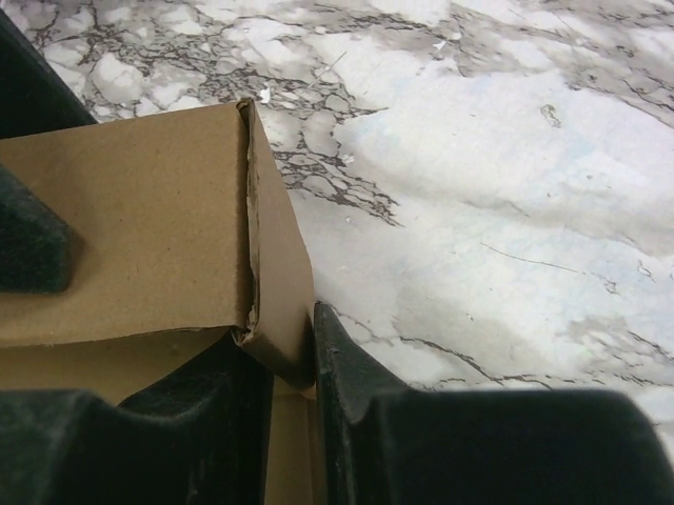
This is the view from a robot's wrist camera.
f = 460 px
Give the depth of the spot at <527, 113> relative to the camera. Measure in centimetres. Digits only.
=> 20.1
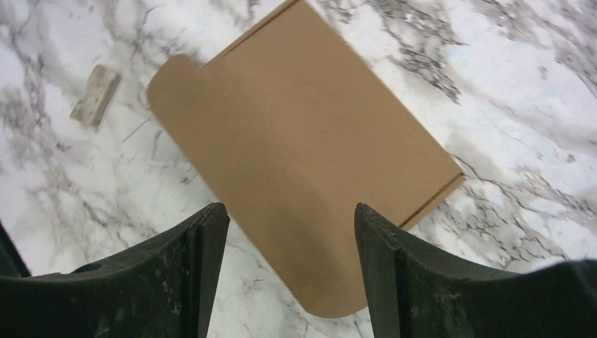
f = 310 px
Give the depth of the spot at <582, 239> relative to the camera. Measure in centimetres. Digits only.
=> 24.2
